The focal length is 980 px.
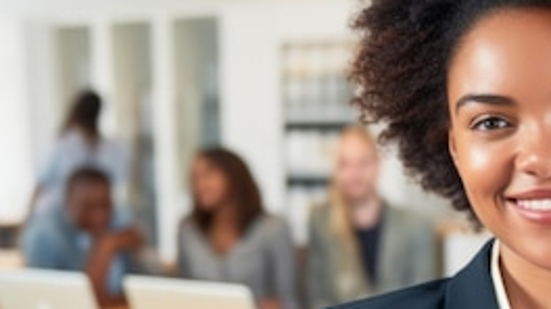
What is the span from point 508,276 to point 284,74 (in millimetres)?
5512

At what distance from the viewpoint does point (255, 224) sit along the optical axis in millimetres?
3744

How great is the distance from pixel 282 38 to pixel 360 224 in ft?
9.82

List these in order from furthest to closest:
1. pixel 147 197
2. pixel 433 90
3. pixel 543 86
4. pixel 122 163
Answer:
pixel 147 197
pixel 122 163
pixel 433 90
pixel 543 86

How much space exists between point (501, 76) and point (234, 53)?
5.83 metres

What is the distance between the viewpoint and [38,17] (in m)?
7.90

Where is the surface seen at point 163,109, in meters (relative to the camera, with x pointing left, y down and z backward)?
(0.77, -0.31, -7.10)

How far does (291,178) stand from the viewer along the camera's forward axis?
22.1ft

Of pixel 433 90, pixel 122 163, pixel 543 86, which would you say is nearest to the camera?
pixel 543 86

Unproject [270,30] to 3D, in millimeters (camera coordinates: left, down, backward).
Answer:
(26, -821, -6629)

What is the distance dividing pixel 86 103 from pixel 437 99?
4753 mm

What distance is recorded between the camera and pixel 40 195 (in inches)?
226

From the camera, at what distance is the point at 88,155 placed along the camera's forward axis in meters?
5.81

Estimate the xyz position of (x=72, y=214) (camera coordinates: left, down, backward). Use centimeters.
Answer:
(79, 24, -396)

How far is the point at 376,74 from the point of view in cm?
122

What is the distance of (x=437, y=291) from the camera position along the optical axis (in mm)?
1239

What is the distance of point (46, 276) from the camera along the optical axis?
2.88 m

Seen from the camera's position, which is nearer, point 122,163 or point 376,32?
point 376,32

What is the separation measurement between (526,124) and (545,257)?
0.49ft

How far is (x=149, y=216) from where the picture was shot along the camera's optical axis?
7363 millimetres

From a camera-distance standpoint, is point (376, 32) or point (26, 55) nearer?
point (376, 32)

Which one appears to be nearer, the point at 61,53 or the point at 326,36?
the point at 326,36

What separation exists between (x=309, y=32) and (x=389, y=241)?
303 cm
